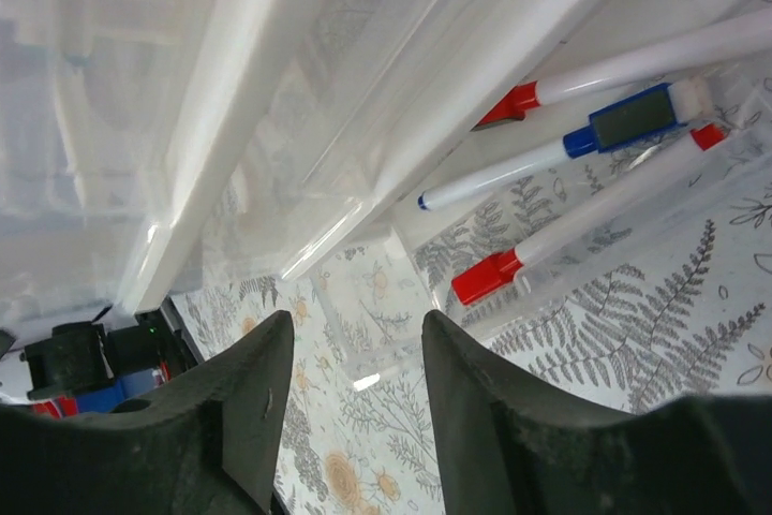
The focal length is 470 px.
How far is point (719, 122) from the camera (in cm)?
13.8
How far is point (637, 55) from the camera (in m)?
0.144
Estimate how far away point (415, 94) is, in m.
0.129
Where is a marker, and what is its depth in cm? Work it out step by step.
Position in the image: (663, 171)
Opposite edges: (458, 296), (722, 133)
Size in pixels = √((722 - 458)² + (296 - 133)²) = 310 px
True size ≈ 10.1 cm
Depth = focal length × true size / size in pixels = 470 × 10.1 / 310 = 15.3 cm
